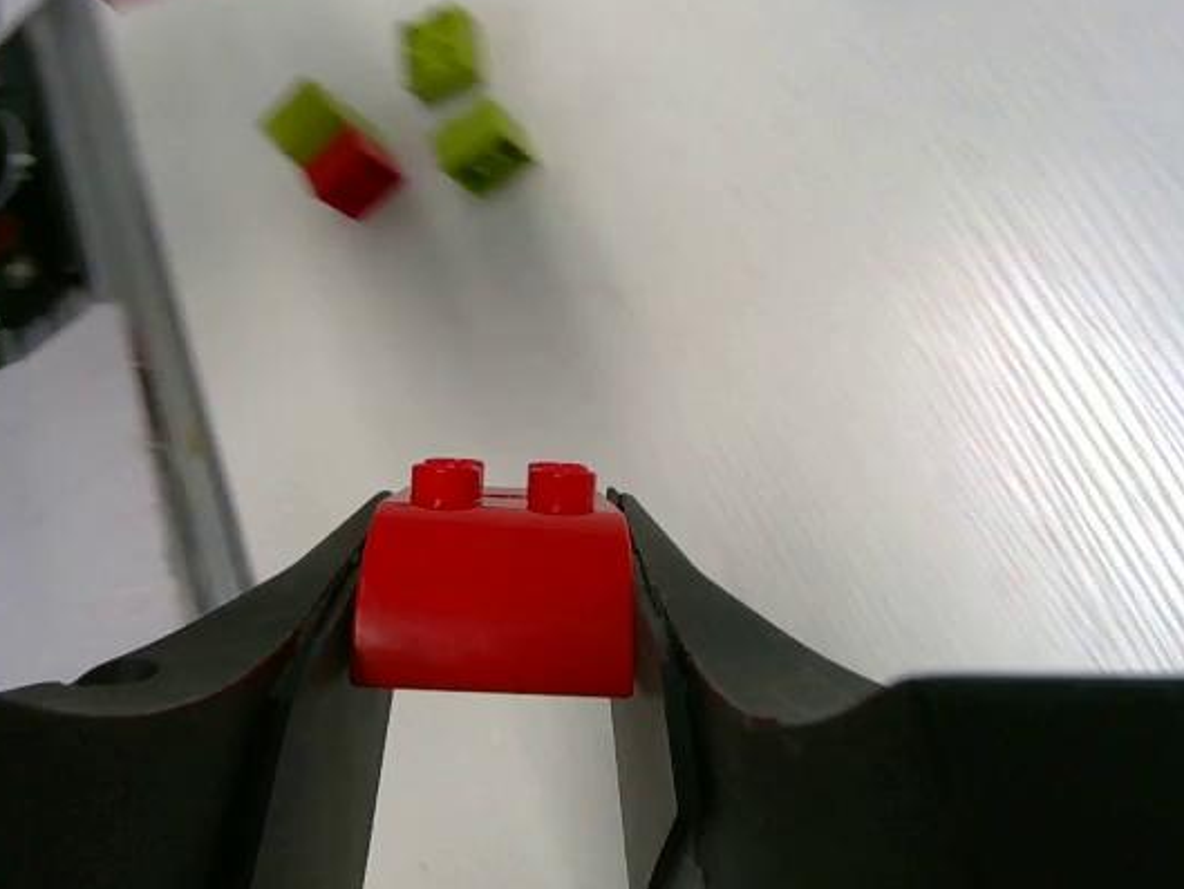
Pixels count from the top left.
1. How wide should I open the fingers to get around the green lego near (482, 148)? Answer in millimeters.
Around 35 millimeters.
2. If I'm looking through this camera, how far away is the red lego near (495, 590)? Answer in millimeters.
Around 100 millimeters.
